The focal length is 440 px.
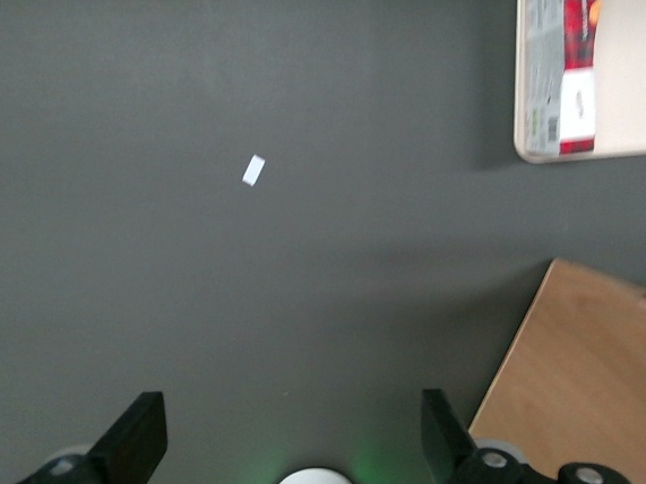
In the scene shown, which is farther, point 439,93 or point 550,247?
point 550,247

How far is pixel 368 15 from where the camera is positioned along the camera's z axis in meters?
0.558

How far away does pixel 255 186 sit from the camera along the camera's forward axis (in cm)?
61.3

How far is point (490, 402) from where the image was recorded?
662 millimetres

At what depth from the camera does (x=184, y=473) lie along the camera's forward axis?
73.5cm

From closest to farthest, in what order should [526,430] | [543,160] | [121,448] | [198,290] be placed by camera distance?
[121,448], [526,430], [543,160], [198,290]

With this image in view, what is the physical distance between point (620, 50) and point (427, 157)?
0.275 m

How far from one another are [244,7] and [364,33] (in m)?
0.155

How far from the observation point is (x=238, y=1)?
1.821 ft

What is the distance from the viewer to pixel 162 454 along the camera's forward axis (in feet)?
0.472

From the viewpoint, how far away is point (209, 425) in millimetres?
711

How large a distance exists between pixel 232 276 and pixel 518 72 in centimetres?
47.8

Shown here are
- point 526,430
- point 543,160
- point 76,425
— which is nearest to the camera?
point 526,430

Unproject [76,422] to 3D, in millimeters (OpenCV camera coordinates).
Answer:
(-407, 298, 711)

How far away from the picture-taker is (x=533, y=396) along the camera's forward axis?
57.0 cm

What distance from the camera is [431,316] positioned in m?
0.660

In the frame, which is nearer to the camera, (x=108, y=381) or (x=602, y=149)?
(x=602, y=149)

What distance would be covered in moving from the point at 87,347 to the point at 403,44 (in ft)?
2.096

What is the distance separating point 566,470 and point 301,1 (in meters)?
0.584

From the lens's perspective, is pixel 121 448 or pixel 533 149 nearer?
pixel 121 448

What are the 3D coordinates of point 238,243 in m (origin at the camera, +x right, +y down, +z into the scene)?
(-0.123, 0.003, 0.634)

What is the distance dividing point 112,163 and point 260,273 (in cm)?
25.5

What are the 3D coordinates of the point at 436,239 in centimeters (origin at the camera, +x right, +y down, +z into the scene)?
(16.2, -0.4, 63.0)
